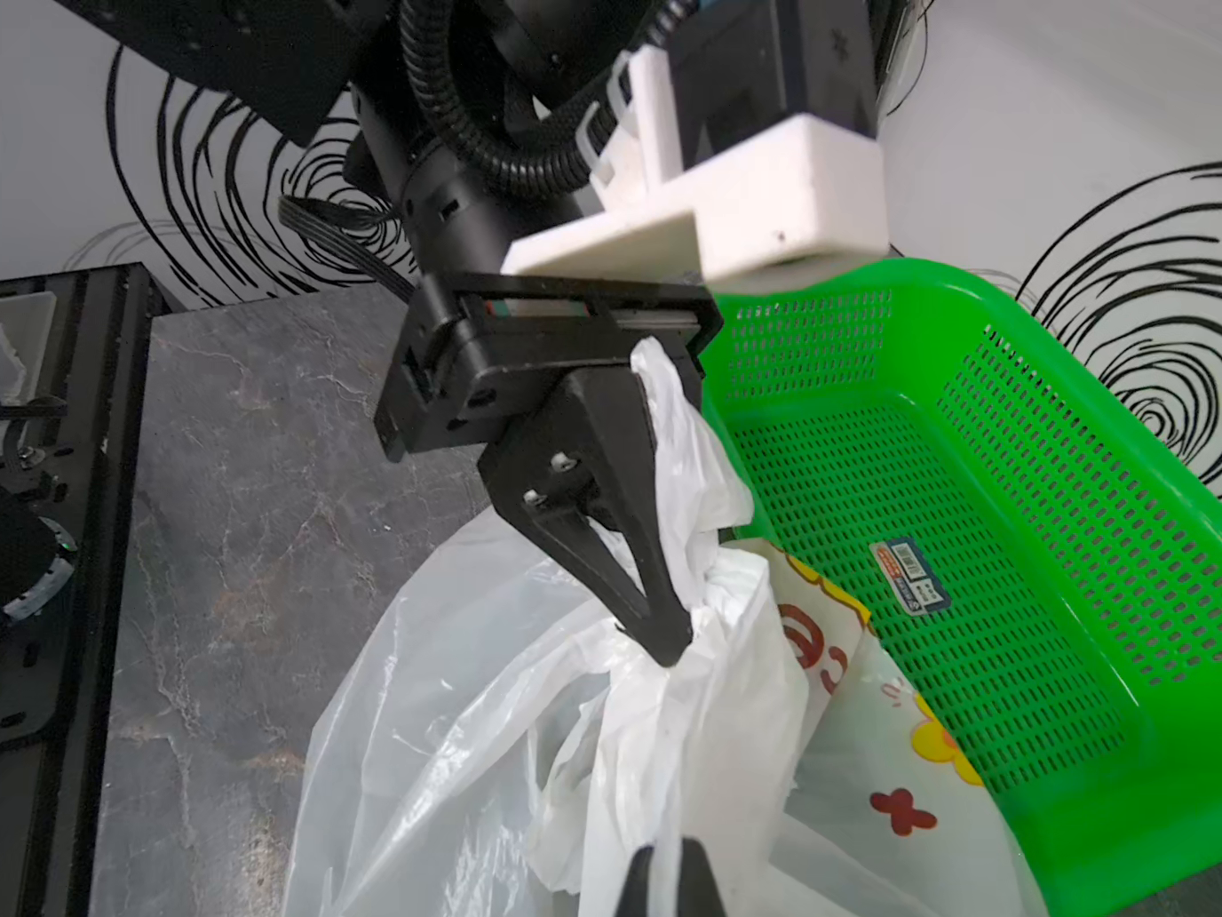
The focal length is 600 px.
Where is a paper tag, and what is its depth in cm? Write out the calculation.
Location: (906, 568)
Edge pixels: (889, 539), (932, 613)
Size in the image = sqrt((932 - 889)^2 + (613 - 539)^2) = 86 px
Physical size ≈ 5.4 cm
Distance = focal length * physical size / size in the image = 600 * 5.4 / 86 = 37.7 cm
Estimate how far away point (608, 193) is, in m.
0.141
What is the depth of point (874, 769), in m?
0.205
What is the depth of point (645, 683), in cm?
15.7
